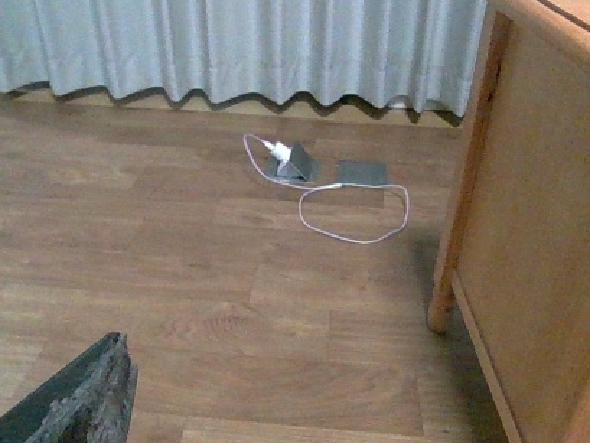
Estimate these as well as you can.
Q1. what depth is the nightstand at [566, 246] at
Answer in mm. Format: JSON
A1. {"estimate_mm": 467}

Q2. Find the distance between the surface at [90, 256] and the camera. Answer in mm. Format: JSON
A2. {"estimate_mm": 1094}

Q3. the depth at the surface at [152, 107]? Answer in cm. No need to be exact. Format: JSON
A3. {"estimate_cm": 177}

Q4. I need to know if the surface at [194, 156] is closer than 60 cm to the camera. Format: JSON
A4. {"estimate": false}

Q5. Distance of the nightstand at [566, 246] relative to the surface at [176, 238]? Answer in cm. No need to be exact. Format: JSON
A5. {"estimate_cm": 83}

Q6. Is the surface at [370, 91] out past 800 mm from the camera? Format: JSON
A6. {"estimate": true}

